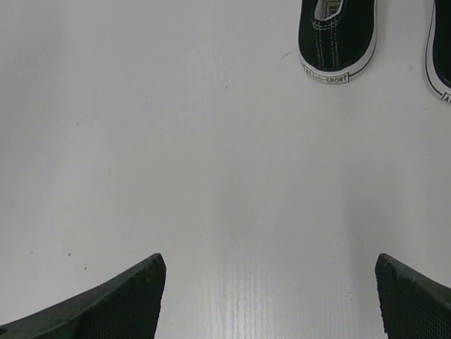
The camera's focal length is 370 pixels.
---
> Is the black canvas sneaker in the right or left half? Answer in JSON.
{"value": "right"}
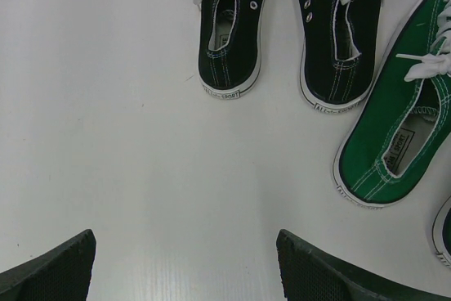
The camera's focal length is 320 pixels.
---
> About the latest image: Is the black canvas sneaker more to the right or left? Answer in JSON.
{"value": "right"}
